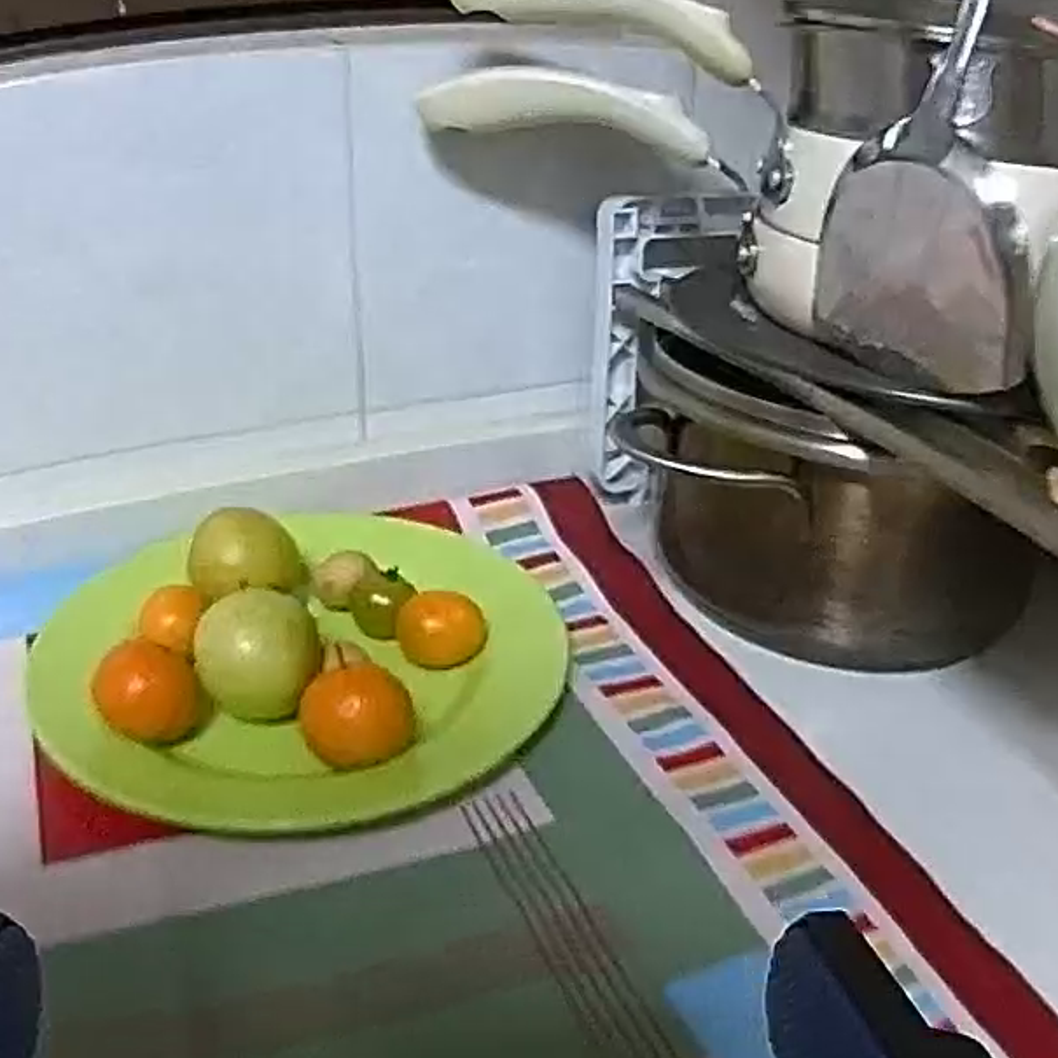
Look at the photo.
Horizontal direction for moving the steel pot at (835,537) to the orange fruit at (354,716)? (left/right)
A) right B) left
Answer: B) left
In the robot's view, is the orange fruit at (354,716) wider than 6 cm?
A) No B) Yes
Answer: A) No
